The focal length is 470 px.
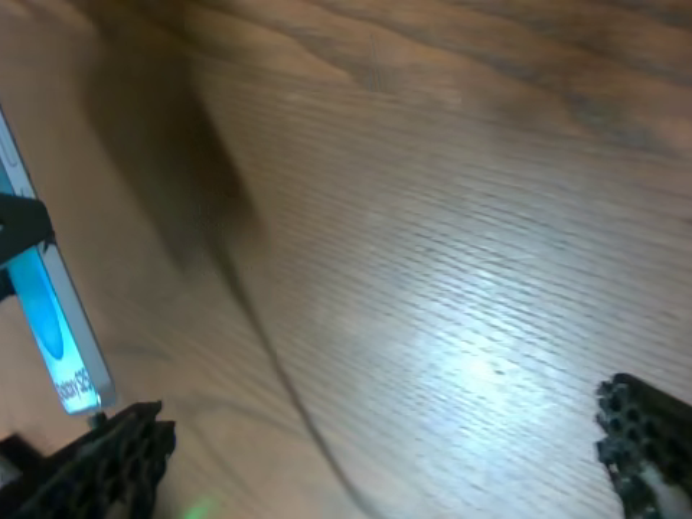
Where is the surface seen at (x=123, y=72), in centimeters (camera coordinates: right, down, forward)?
(-11.4, -9.6, 24.3)

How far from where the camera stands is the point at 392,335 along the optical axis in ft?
0.67

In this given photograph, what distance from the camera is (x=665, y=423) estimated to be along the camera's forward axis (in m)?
0.07

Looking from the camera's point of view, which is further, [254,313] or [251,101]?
[254,313]

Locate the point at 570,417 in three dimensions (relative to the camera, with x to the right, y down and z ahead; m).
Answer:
(0.085, 0.060, 0.172)

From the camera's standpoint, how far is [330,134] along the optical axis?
0.626 feet

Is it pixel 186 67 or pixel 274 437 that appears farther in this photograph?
pixel 274 437

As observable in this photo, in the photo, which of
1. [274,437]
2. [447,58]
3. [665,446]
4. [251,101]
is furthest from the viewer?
[274,437]

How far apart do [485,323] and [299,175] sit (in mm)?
100

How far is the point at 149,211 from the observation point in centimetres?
26.5

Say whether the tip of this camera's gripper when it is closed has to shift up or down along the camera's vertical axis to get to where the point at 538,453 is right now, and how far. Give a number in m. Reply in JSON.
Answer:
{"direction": "down", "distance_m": 0.043}

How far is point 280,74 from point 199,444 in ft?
0.78

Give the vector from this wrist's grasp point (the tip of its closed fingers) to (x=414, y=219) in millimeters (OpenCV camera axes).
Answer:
(23, -50, 88)

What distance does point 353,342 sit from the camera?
0.22m

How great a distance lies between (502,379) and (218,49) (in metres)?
0.18

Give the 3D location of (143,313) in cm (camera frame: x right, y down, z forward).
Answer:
(-12.6, 3.4, 29.6)

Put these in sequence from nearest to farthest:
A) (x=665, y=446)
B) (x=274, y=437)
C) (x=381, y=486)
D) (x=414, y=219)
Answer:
(x=665, y=446)
(x=414, y=219)
(x=381, y=486)
(x=274, y=437)

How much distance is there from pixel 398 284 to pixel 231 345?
0.377 ft

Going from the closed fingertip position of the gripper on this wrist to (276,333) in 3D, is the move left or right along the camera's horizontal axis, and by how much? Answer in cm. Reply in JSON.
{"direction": "left", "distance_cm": 3.9}

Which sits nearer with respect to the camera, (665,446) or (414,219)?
(665,446)

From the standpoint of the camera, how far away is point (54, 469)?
0.229 feet

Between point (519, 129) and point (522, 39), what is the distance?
28 millimetres

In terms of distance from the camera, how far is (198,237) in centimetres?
25.0

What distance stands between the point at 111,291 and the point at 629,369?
0.29 metres

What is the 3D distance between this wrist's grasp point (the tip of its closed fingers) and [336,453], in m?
0.16

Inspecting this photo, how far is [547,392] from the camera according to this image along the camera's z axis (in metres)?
0.17

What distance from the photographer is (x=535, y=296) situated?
16.6 centimetres
